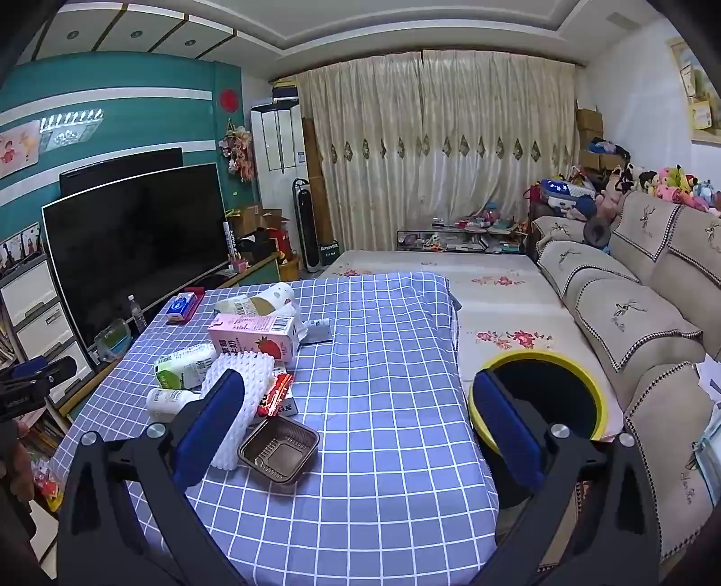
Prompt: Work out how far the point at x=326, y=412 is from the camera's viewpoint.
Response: Looks like 11.6 inches.

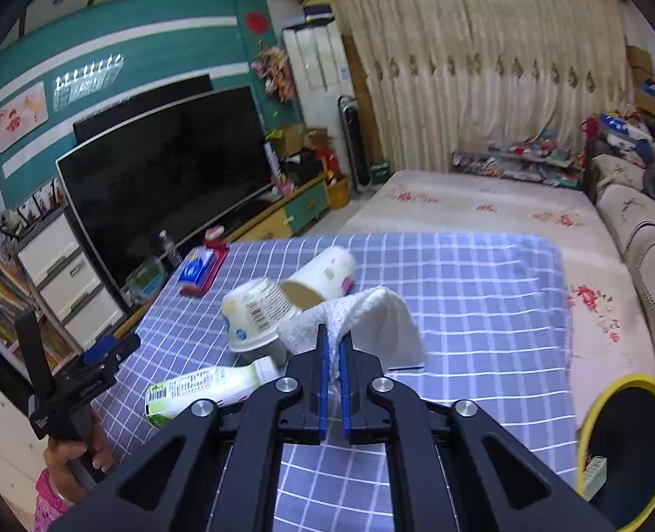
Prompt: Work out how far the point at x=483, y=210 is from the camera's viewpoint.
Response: Looks like 56.1 inches.

